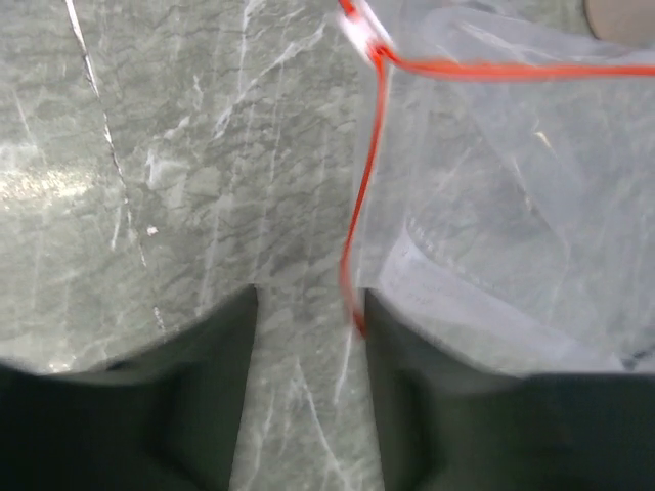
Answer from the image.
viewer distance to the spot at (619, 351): 0.438 meters
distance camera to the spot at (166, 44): 0.225 meters
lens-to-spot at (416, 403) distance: 0.063 meters
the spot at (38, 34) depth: 0.201 meters
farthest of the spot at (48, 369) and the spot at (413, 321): the spot at (413, 321)
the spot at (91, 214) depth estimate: 0.217 meters
